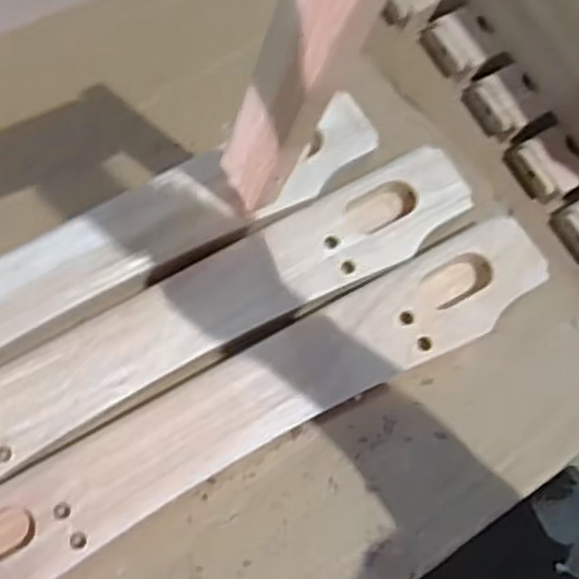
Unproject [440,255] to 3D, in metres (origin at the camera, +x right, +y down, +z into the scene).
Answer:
(0.106, -0.020, 0.557)

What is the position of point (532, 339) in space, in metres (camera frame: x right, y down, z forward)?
(0.179, 0.041, 0.573)

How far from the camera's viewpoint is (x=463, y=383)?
0.55m

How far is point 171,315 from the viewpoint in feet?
1.67

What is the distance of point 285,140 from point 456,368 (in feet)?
0.71

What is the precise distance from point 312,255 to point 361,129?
0.359 feet

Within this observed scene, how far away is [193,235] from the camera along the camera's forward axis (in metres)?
0.53

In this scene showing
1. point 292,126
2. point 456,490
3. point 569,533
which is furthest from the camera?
point 569,533

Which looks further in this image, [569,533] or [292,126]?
[569,533]

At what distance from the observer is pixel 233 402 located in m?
0.49

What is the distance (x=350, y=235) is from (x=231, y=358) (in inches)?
4.97

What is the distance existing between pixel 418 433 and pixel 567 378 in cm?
12.1

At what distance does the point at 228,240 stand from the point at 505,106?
333 mm

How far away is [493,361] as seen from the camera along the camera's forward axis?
1.848 ft

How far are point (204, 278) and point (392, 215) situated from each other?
153mm

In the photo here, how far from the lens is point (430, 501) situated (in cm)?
51.0

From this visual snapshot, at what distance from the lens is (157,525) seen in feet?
1.55

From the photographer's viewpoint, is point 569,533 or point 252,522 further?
point 569,533

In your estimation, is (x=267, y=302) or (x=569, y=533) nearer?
(x=267, y=302)

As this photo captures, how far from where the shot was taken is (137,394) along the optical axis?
1.591ft

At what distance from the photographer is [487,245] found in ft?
1.85

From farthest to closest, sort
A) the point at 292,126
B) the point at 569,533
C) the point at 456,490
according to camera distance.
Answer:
the point at 569,533 → the point at 456,490 → the point at 292,126

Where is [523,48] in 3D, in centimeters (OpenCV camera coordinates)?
(20.7, -20.9, 74.8)
